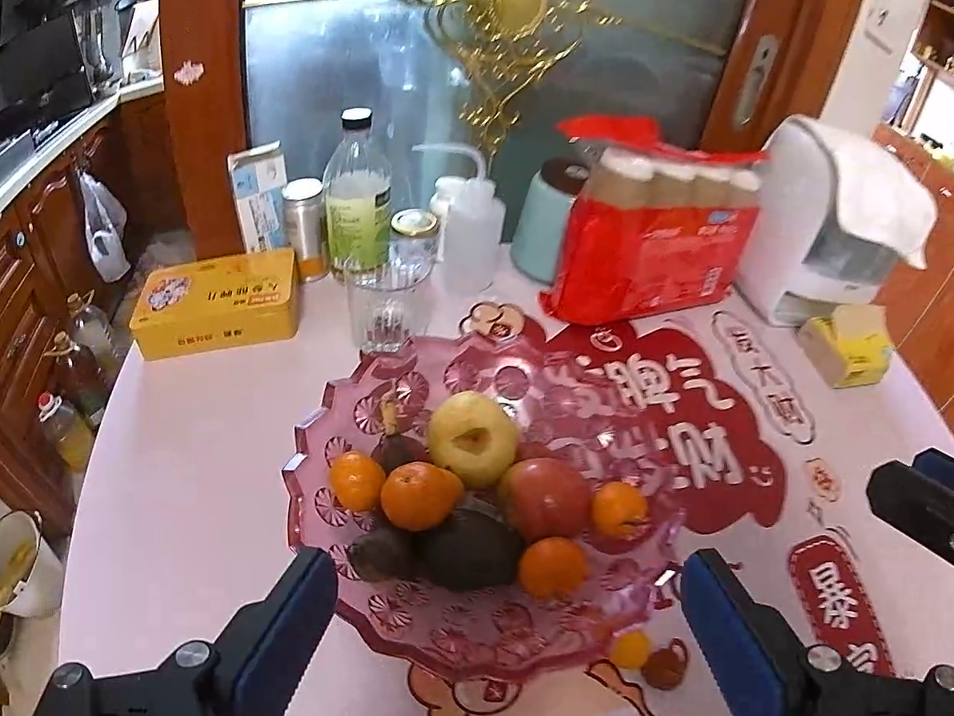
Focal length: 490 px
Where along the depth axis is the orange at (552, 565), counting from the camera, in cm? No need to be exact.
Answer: Approximately 31 centimetres
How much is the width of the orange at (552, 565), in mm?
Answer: Approximately 45 millimetres
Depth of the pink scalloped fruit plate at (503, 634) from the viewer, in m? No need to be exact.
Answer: Approximately 0.29 metres
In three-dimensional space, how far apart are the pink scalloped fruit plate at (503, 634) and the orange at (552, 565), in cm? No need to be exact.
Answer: Approximately 5 centimetres
